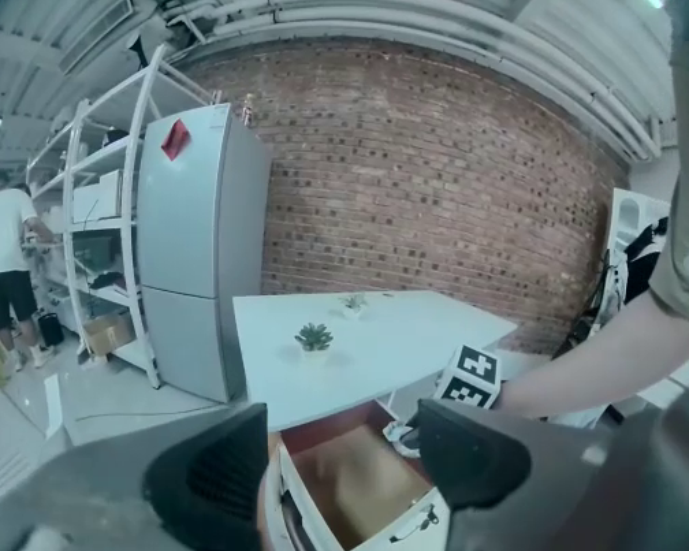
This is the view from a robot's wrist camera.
1. Determine the distance from the point at (316, 272) to the point at (168, 317). Report lengths in feet. Roughly is fine.
3 feet
2. Point to a grey cabinet.
(197, 244)
3. What's the range from the camera to the point at (311, 186) in feet? Roughly is fine.
4 feet
